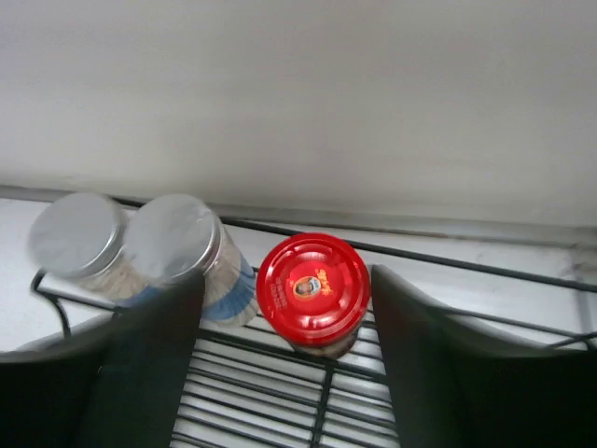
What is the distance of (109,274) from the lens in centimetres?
24.5

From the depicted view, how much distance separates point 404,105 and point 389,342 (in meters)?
0.293

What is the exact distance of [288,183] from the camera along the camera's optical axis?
50.1 cm

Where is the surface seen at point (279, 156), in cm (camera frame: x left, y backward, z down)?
(2.6, -45.0, -8.6)

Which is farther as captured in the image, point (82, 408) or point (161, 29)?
point (161, 29)

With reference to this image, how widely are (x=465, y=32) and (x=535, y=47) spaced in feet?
0.182

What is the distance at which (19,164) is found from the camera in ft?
1.853

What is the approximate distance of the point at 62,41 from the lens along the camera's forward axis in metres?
0.338

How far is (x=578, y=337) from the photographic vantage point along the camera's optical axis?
0.428 metres

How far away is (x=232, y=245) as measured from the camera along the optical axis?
25.0 centimetres

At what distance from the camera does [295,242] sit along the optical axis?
9.09 inches

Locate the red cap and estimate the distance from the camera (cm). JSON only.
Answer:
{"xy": [313, 285], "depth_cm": 21.9}

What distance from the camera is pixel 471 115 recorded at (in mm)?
346

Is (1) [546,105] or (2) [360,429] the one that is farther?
(2) [360,429]

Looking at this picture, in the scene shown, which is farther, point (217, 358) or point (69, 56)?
point (217, 358)

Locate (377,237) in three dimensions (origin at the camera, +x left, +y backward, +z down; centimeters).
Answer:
(-11.0, -52.9, 1.5)

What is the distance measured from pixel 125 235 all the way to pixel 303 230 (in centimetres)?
33.0

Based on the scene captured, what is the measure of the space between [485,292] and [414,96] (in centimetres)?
28.2
